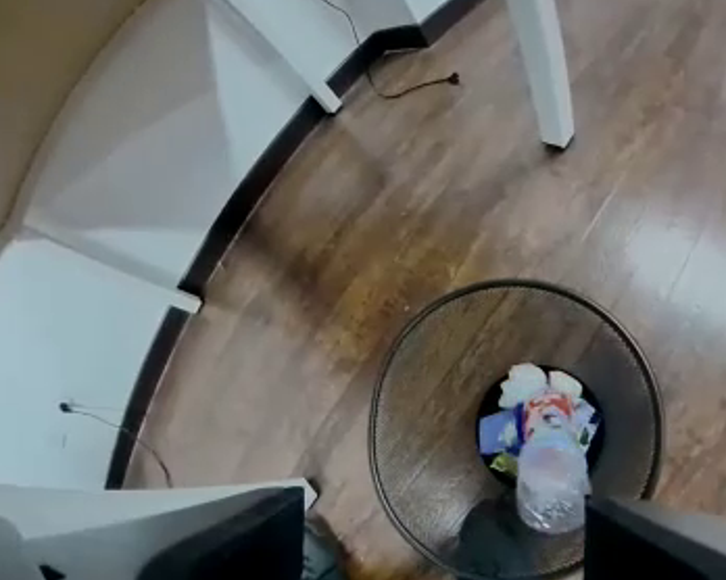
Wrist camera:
Give me the depth of pixel x=153, y=341. [centimeters] Return JSON.
=> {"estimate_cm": 120.0}
Which would the camera see as farther away: pixel x=370, y=59 or pixel x=451, y=232? Return JSON.
=> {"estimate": "pixel x=370, y=59"}
Is pixel x=222, y=357 at a shallower depth than pixel x=364, y=253? Return JSON.
=> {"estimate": false}
Work out how far pixel x=186, y=316 is from the camera's viewpoint. [centimeters] Return JSON.
=> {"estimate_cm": 124.1}
How far is it from pixel x=222, y=357 over to pixel x=186, y=316? [centimeters] Return JSON.
=> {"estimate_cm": 38.3}
Say the depth of pixel x=610, y=140. [centimeters] Return JSON.
=> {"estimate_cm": 48.9}
